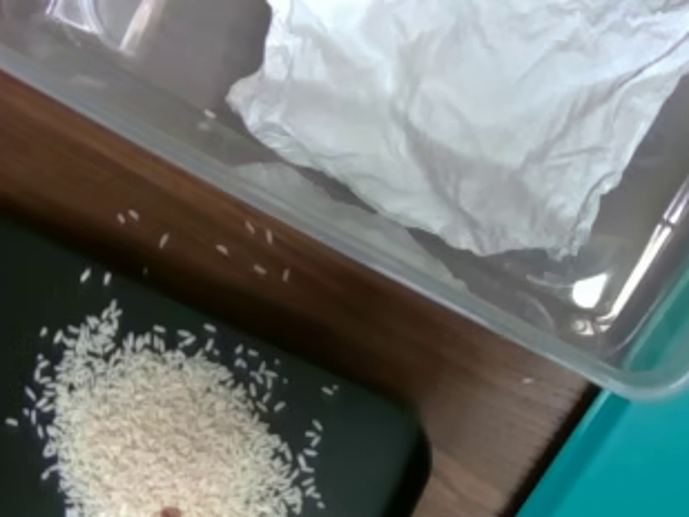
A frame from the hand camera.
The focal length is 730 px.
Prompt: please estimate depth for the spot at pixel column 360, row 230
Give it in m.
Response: Its depth is about 0.333 meters.

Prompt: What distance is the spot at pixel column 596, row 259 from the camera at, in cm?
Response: The camera is 30.9 centimeters from the spot at pixel column 596, row 259.

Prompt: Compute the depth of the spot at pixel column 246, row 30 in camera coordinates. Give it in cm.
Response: The camera is 34.1 centimeters from the spot at pixel column 246, row 30.

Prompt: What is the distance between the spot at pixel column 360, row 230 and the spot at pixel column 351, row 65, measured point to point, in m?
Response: Close to 0.082 meters.

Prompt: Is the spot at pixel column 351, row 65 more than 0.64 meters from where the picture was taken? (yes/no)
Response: No

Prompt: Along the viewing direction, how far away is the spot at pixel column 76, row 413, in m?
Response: Estimated at 0.367 meters.

